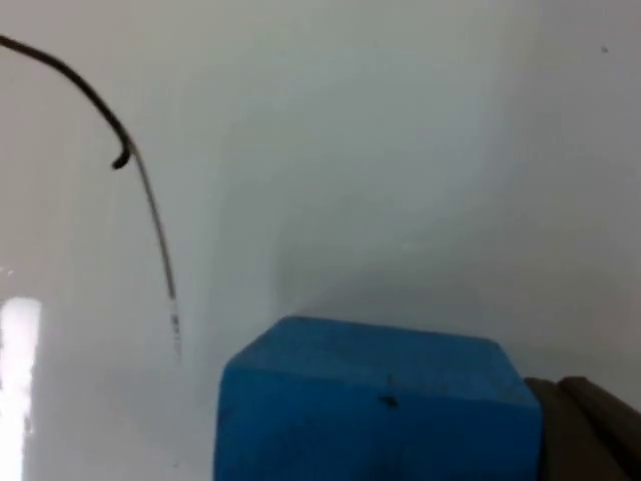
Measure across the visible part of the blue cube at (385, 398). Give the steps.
True size: about 5.1 cm
Endpoints: (218, 398), (535, 398)
Size in the image = 535 - 218 = 317 px
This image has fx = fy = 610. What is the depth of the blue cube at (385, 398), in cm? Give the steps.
Depth = focal length * true size / size in the image = 610 * 5.1 / 317 = 9.8 cm
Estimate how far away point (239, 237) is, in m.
0.152
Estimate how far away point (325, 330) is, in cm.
13.7
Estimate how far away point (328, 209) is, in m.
0.148
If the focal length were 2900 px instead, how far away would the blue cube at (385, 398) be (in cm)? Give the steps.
Depth = focal length * true size / size in the image = 2900 * 5.1 / 317 = 46.7 cm
